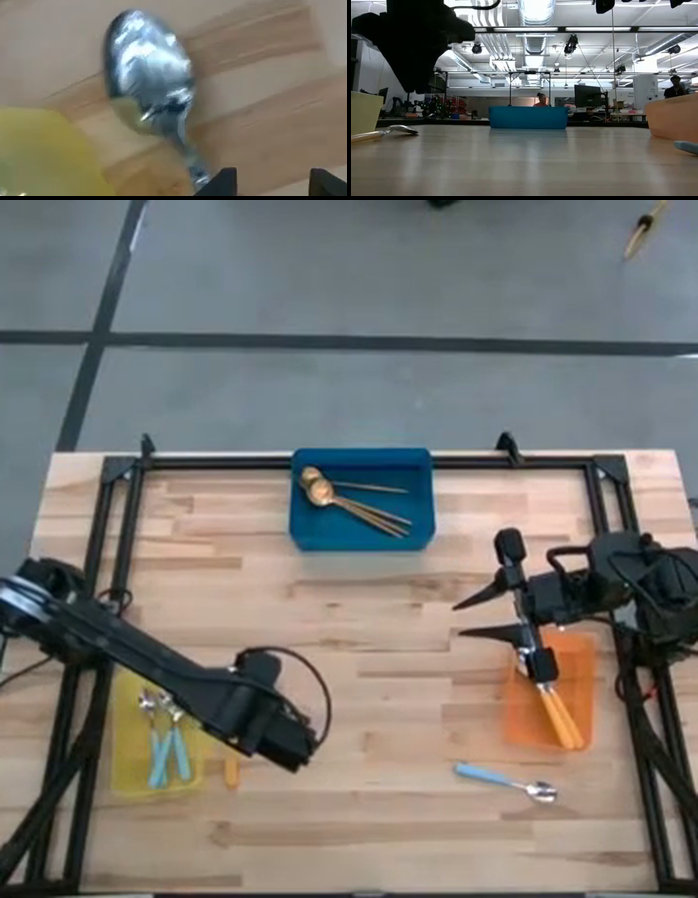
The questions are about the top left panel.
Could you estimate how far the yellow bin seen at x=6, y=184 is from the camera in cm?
Roughly 13.7 cm.
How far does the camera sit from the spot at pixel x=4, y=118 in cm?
Roughly 15.9 cm.
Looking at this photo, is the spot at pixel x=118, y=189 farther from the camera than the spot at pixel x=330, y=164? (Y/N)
Y.
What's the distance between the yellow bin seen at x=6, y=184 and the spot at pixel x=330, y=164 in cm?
Roughly 13.3 cm.
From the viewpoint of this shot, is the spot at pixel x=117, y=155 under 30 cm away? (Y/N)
Y.
